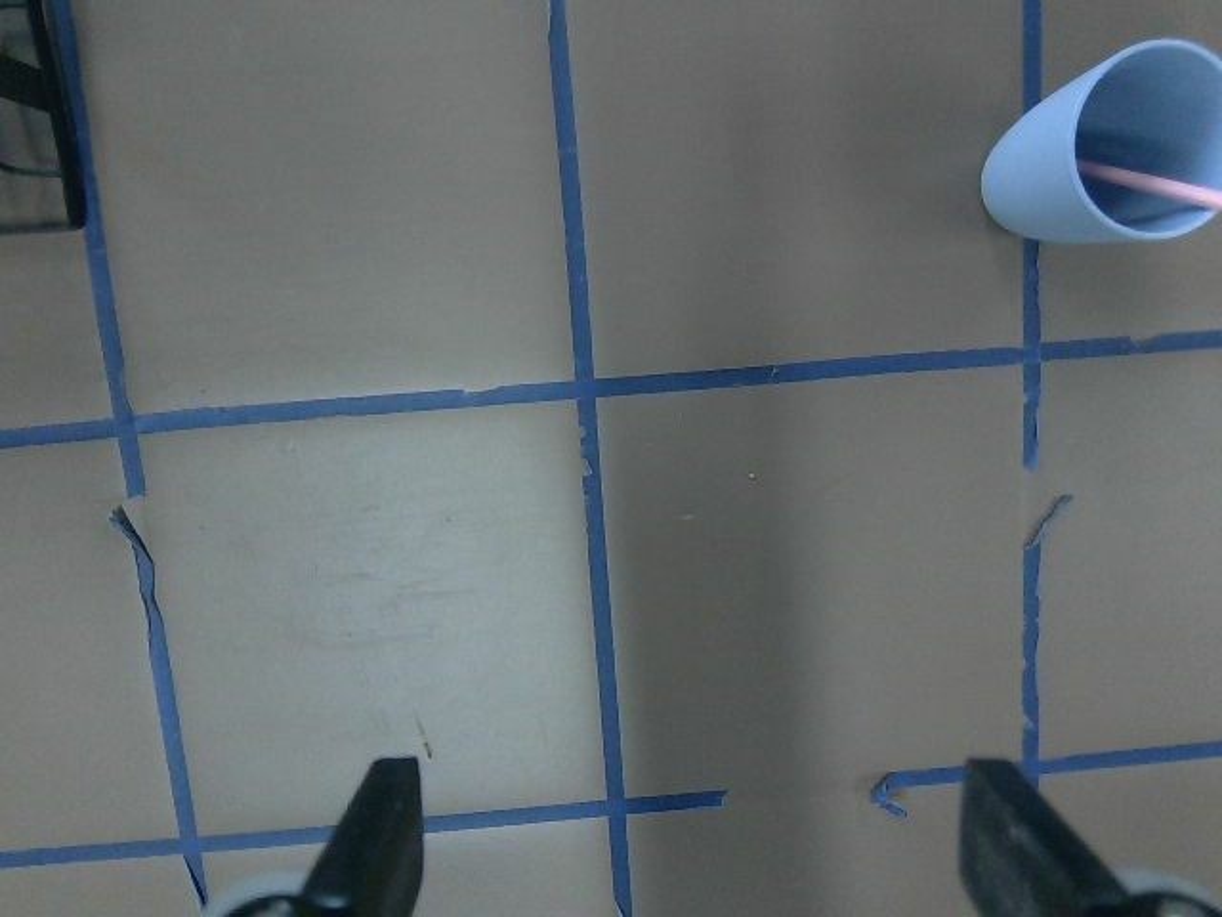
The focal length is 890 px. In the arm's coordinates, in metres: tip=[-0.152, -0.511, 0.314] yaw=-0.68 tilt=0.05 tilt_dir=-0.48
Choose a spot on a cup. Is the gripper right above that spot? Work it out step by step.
Cup: pixel (1142, 113)
Going straight down, the gripper lands at: (615, 507)
Error right in the picture ≈ 0.242 m
Error up in the picture ≈ 0.187 m
Picture right, in the arm's axes = (cos(yaw), sin(yaw)) = (cos(-0.68), sin(-0.68)) = (0.778, -0.629)
Picture up, in the arm's axes = (-sin(yaw), cos(yaw)) = (0.629, 0.778)
Move = error right × picture right + error up × picture up = 0.242 × (0.778, -0.629) + 0.187 × (0.629, 0.778) = (0.306, -0.007) m
Target = tip + move = (-0.152, -0.511) + (0.306, -0.007) = (0.154, -0.518) m
Distance to move = √(0.306² + (-0.007)²) = 0.306 m
Lined up (within 0.02 m)? 0.306 ≥ 0.02, so no
